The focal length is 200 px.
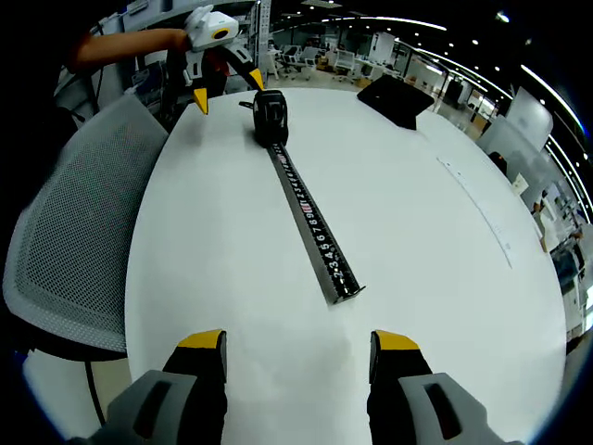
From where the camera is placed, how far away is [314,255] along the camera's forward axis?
19.2 centimetres

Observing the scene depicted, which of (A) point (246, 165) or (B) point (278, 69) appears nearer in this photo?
(A) point (246, 165)

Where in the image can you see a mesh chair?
[69, 223]

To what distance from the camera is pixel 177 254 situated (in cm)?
17.7

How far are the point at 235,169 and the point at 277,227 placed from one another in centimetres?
11.8

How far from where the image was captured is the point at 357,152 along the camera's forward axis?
0.308 m

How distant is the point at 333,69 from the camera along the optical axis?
9.948ft

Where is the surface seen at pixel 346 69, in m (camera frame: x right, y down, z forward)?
(0.982, -3.496, 2.962)

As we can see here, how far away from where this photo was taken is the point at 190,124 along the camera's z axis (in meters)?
0.345

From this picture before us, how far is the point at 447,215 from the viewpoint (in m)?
0.252

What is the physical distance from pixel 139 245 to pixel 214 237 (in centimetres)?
10.3

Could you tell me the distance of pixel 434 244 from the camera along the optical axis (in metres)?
0.216

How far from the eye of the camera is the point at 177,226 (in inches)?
7.69

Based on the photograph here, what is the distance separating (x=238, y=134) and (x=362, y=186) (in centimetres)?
23.5

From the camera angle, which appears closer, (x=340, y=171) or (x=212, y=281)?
(x=212, y=281)

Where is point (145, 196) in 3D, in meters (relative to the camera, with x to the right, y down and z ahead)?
(-0.224, -0.057, 0.218)

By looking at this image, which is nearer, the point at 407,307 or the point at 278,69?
the point at 407,307

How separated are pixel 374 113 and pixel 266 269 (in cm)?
53.0
